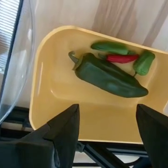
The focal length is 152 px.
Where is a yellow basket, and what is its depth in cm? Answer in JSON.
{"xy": [83, 116], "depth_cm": 24.7}
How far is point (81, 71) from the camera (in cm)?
20.8
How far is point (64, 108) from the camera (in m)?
0.248
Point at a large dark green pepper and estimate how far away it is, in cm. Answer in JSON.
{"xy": [109, 80], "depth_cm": 22.3}
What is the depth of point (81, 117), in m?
0.242
